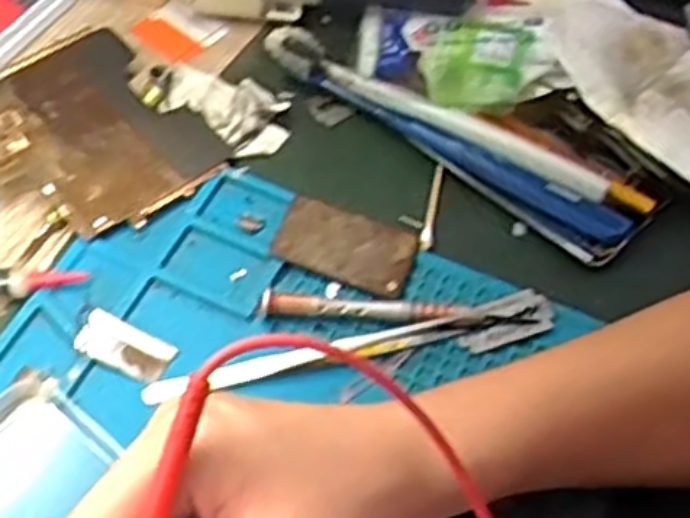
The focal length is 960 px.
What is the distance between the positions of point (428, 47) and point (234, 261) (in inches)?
5.99

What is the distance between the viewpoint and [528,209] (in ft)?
1.47

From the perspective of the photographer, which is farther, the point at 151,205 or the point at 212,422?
the point at 151,205

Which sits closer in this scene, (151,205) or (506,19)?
(151,205)

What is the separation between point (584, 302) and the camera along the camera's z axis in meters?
0.42

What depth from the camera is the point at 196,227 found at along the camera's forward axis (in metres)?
0.43

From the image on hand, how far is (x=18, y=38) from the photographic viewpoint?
49.5 centimetres

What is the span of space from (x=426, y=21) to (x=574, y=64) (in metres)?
0.08

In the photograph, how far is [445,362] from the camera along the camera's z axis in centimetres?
40.2

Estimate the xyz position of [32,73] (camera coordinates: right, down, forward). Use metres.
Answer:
(-0.154, -0.091, 0.465)

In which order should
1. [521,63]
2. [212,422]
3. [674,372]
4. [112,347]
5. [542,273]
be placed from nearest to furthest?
1. [212,422]
2. [674,372]
3. [112,347]
4. [542,273]
5. [521,63]

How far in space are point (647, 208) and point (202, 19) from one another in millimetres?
248

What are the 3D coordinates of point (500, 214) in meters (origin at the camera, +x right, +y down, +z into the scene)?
(0.071, -0.020, 0.451)

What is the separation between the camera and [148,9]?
20.66 inches

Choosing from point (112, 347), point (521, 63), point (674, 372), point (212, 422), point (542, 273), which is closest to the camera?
point (212, 422)

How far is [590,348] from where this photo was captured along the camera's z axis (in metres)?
0.34

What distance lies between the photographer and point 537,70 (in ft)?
1.56

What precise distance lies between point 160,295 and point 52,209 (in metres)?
0.07

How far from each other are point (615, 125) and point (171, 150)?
209 millimetres

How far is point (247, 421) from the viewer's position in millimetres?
288

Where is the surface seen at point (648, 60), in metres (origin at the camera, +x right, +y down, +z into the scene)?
(0.146, -0.095, 0.484)
